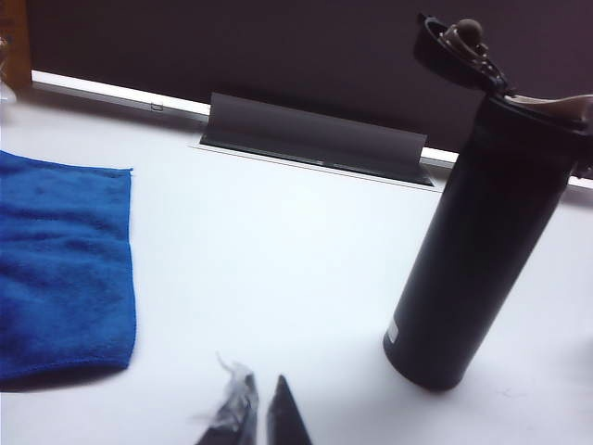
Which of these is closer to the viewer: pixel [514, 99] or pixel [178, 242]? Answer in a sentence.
Pixel [514, 99] is closer.
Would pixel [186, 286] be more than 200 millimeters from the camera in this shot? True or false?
True
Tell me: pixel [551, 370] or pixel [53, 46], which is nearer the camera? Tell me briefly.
Going with pixel [551, 370].
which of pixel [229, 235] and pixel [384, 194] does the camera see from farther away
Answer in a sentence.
Pixel [384, 194] is more distant.
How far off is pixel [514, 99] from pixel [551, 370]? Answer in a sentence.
I get 242 millimeters.
